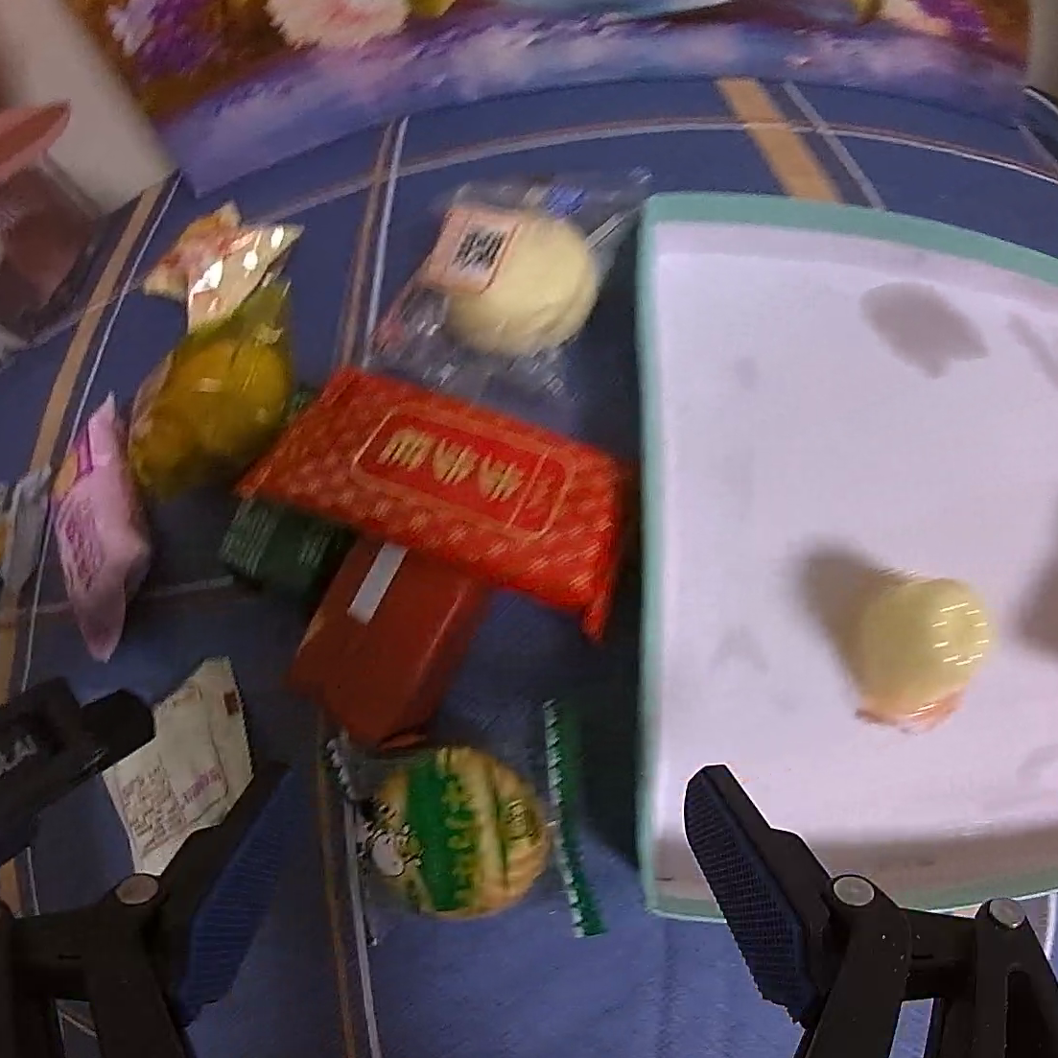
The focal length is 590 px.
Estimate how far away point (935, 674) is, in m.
0.12
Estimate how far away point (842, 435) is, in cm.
16.4
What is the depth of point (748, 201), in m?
0.16
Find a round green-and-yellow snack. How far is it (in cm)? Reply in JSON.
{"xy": [460, 830], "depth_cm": 15.1}
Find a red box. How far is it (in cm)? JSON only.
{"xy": [382, 643], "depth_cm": 16.6}
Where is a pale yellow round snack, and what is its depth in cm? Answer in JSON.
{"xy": [925, 643], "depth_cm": 11.8}
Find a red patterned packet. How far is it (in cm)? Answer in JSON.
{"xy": [439, 489], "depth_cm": 16.4}
